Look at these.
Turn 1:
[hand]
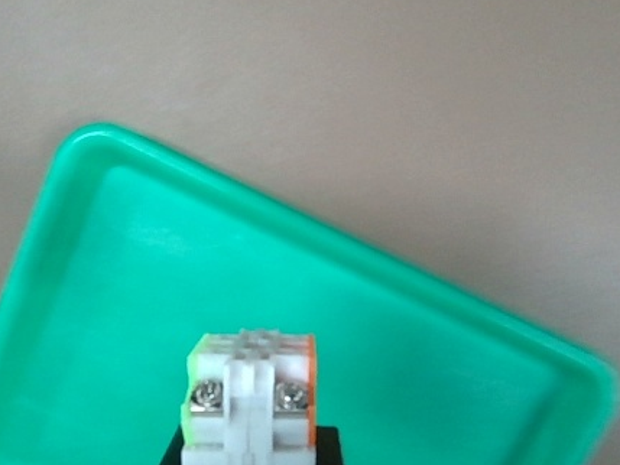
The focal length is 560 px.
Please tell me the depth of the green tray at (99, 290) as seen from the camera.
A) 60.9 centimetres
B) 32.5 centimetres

B

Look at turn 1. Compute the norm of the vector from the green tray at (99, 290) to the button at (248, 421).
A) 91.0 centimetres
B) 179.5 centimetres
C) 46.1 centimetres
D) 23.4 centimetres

D

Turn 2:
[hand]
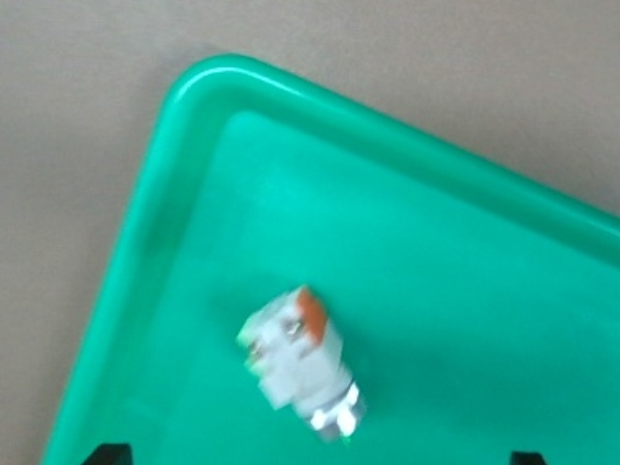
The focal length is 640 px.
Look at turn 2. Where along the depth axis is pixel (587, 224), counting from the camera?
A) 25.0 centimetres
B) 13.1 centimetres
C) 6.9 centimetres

A

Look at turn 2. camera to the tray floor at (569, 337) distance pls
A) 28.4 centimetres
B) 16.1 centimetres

A

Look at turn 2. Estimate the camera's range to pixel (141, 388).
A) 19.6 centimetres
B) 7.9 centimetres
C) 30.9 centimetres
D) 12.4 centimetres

C

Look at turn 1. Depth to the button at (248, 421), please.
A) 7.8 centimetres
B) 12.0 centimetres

B

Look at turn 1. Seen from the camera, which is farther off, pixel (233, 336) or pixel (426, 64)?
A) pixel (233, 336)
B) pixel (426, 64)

B

